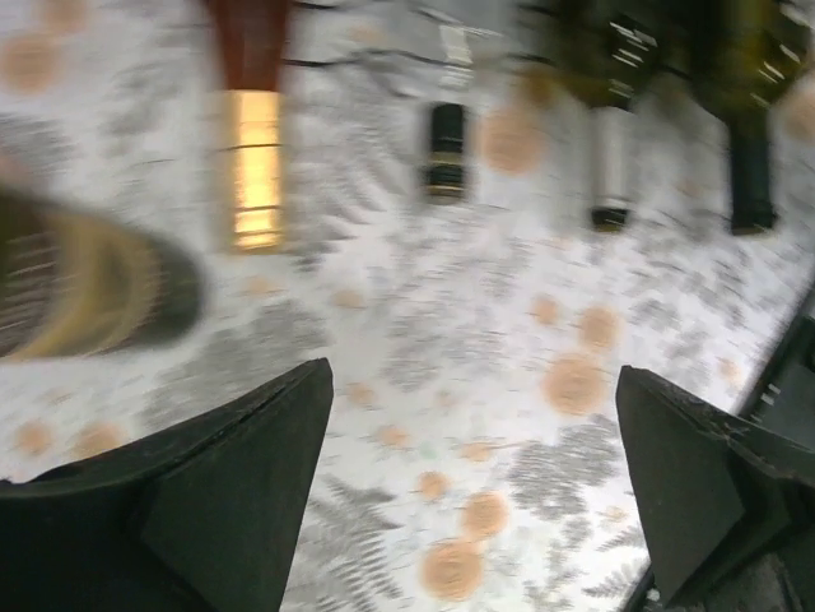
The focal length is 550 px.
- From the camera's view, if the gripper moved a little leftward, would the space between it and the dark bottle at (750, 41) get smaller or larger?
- Larger.
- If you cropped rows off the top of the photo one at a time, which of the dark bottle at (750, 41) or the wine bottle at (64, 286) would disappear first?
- The dark bottle.
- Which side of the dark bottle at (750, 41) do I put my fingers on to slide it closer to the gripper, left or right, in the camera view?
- Right.
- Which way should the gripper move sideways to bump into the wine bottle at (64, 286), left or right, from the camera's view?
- Left.
